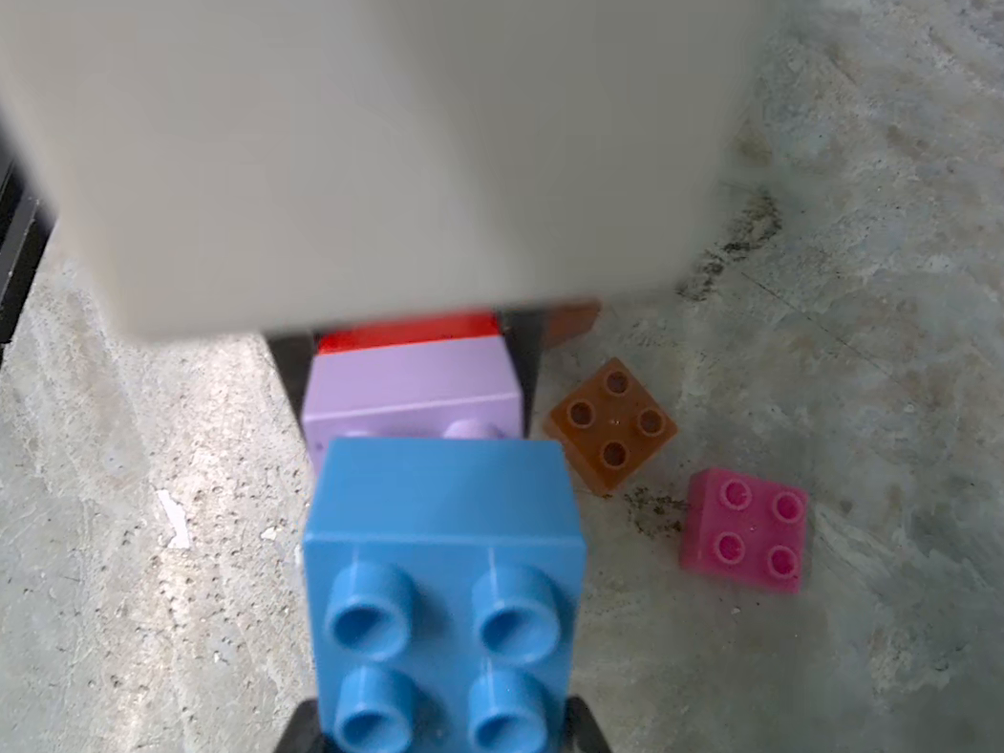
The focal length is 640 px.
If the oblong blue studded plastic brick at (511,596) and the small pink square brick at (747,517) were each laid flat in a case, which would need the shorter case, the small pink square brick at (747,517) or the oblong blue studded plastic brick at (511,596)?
the oblong blue studded plastic brick
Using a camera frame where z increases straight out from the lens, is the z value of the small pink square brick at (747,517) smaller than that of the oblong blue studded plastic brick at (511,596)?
no
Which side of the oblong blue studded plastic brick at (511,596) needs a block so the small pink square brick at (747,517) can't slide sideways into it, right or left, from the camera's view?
right
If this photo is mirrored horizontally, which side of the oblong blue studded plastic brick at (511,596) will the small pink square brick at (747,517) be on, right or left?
left
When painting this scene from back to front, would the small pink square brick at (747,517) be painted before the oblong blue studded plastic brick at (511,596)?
yes
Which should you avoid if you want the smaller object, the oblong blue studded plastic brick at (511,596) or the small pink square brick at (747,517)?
the small pink square brick
